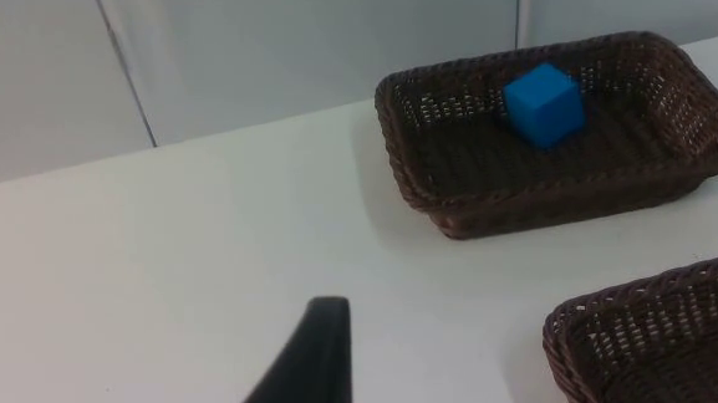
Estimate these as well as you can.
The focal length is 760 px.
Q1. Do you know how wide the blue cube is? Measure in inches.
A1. about 2.7 inches

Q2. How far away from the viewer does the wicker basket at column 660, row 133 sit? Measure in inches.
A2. about 28.0 inches

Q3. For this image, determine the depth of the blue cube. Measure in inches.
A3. about 26.9 inches

